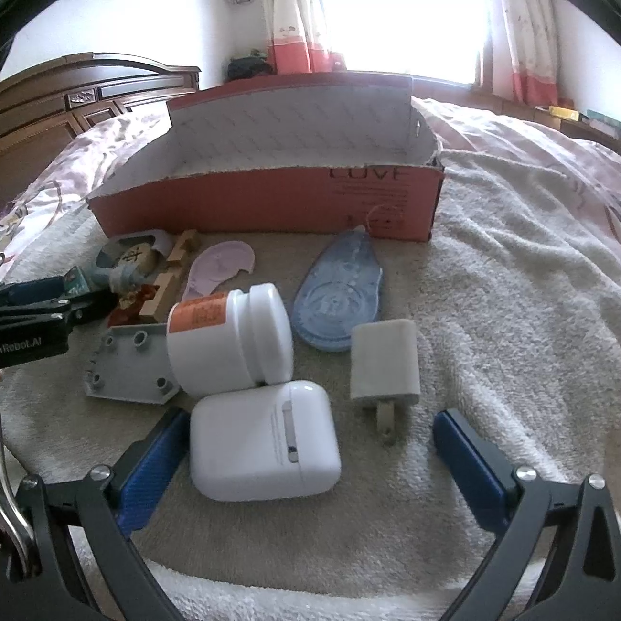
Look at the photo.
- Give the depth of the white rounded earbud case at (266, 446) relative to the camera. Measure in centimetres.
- It's about 8.9 centimetres away.
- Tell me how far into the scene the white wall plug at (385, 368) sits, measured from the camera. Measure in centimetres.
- Somewhere near 10.3 centimetres.
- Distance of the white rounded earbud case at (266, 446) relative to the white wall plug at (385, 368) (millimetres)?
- Around 50 millimetres.
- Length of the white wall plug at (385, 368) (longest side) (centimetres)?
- Maybe 4.7 centimetres.
